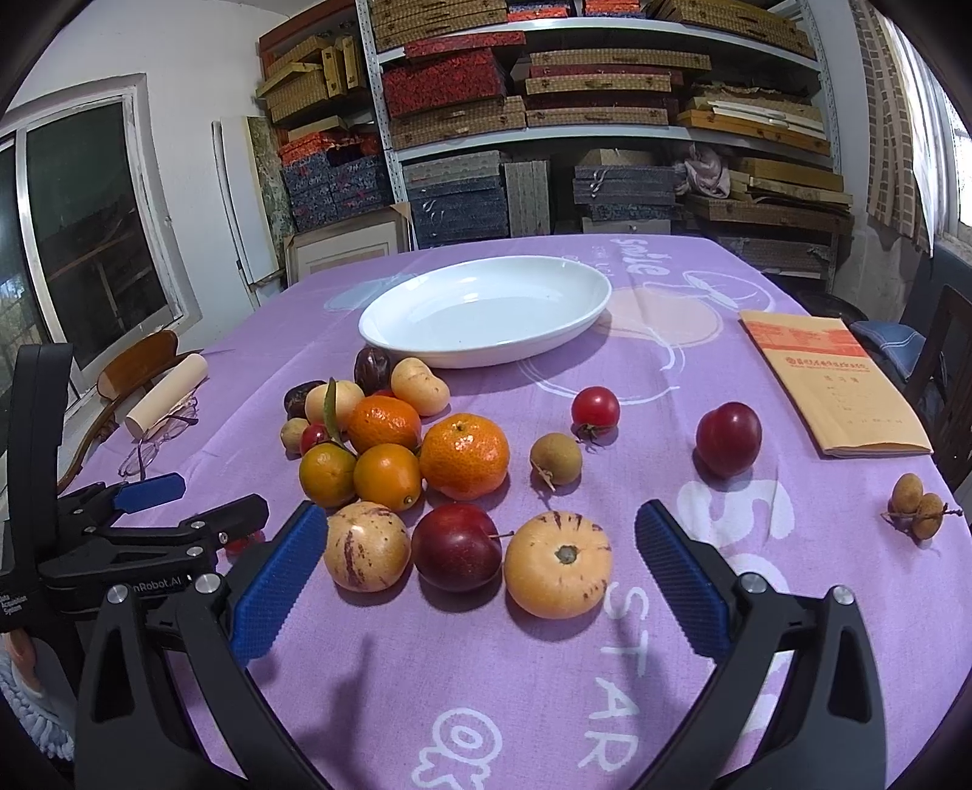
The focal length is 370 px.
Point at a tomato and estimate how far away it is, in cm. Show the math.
Pixel: (595, 409)
Edges: (573, 421), (617, 399)
Size in the image = sqrt((617 - 573)^2 + (421 - 399)^2) = 49 px
Physical size: about 3.0 cm
Distance = focal length * physical size / size in the image = 370 * 3.0 / 49 = 22.7 cm
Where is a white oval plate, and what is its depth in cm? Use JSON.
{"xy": [491, 311], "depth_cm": 39.8}
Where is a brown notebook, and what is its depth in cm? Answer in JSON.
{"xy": [791, 344], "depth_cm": 26.5}
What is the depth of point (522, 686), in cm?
11.6
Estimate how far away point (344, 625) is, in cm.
14.7
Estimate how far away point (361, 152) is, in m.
1.46
